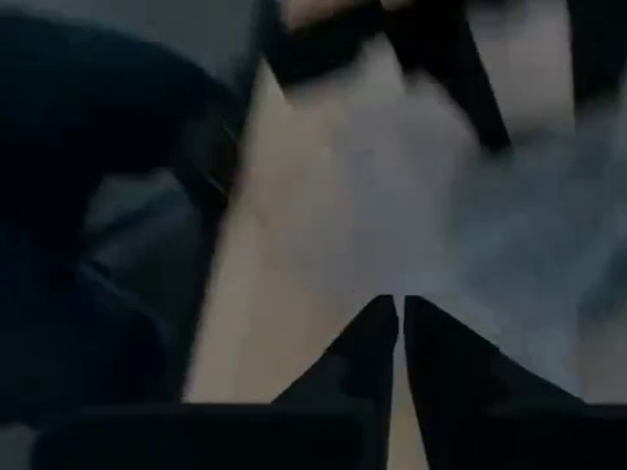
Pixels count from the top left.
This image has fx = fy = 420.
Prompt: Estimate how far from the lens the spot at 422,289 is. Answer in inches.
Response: 11.5 in

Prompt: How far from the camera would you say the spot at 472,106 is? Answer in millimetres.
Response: 169 mm

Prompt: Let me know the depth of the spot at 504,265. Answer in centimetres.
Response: 28.6 cm

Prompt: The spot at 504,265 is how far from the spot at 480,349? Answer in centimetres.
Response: 24.0 cm

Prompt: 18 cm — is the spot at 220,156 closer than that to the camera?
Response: No

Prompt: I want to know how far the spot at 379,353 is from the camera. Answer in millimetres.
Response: 71 mm

